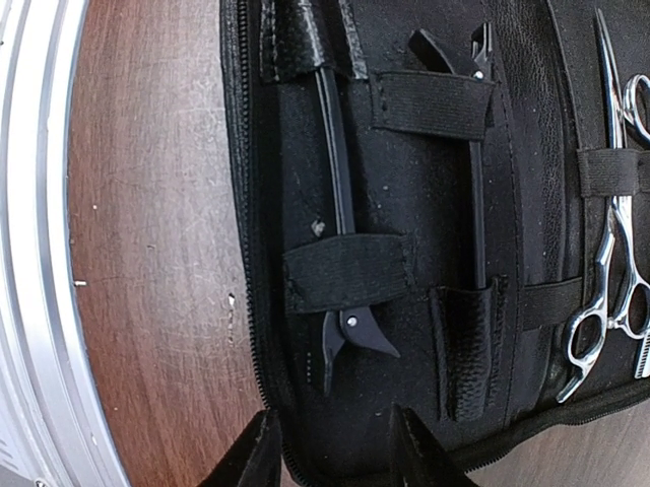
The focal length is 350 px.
Cam-frame fingertip up/down to face the scissors located at (616, 101):
Up.
the scissors located at (616, 101) offset from gripper (L/R):
11 centimeters right.
the scissors located at (616, 101) distance to camera:
10 centimeters.
